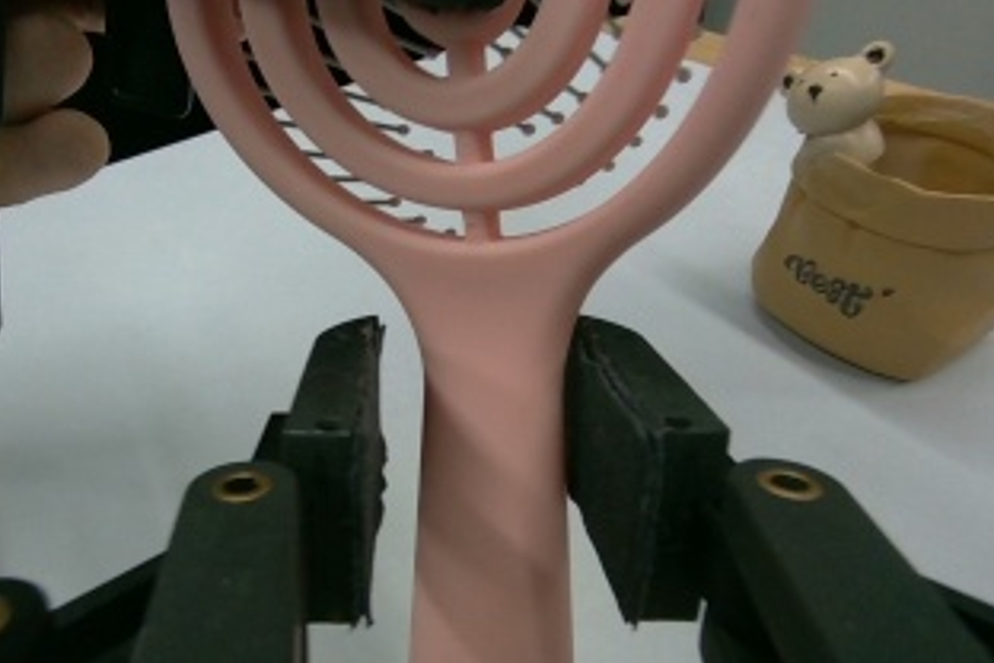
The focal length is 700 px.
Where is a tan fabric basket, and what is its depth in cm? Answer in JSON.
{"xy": [903, 240], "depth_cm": 21.7}
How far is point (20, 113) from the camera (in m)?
0.137
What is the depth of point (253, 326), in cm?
33.1
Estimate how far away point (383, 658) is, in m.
0.201
